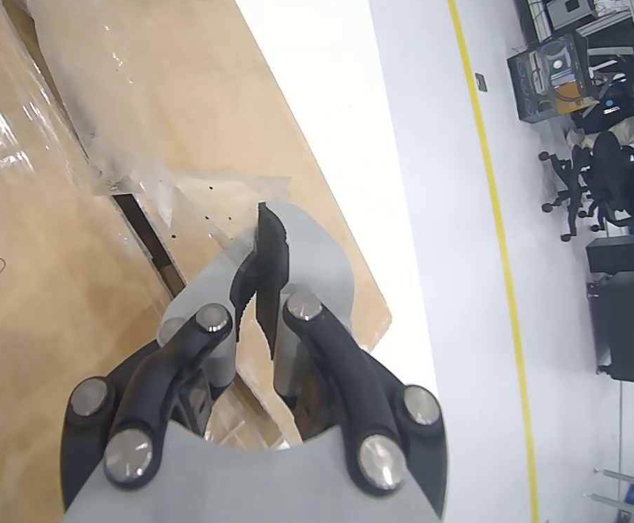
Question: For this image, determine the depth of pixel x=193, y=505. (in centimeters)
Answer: 5.5 centimeters.

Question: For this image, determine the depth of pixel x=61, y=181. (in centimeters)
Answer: 12.0 centimeters.

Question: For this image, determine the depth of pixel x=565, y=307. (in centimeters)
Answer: 278.1 centimeters.

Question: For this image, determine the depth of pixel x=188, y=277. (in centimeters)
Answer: 15.3 centimeters.

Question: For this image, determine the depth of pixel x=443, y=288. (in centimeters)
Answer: 173.4 centimeters.

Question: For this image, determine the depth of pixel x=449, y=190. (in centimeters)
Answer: 182.5 centimeters.

